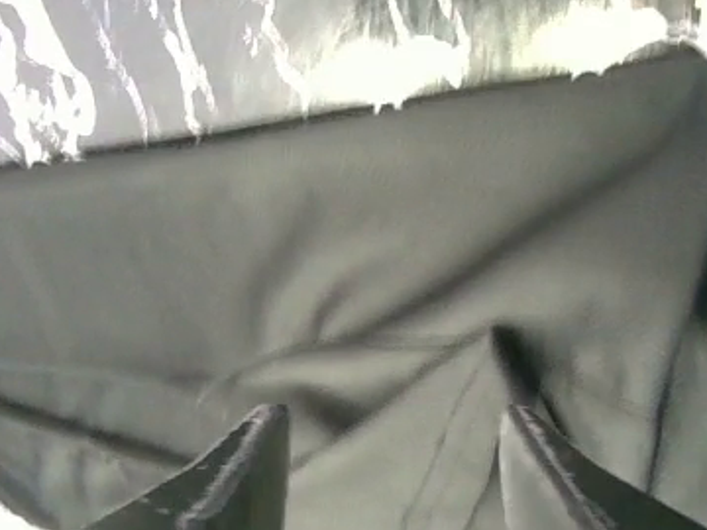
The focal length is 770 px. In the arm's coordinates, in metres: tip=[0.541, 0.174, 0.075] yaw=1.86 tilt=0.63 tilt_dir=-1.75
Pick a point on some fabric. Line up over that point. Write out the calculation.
Fabric: pixel (588, 250)
Where the gripper would land: (529, 279)
Error right in the picture ≈ 0.014 m
Error up in the picture ≈ 0.012 m
Picture right, in the arm's axes = (cos(yaw), sin(yaw)) = (cos(1.86), sin(1.86)) = (-0.285, 0.958)
Picture up, in the arm's axes = (-sin(yaw), cos(yaw)) = (-0.958, -0.285)
Move = error right × picture right + error up × picture up = 0.014 × (-0.285, 0.958) + 0.012 × (-0.958, -0.285) = (-0.015, 0.010) m
Target = tip + move = (0.541, 0.174) + (-0.015, 0.010) = (0.526, 0.184) m
Length of the move = √((-0.015)² + 0.010²) = 0.018 m
Lined up already (within 0.02 m)? 0.018 < 0.02, so yes
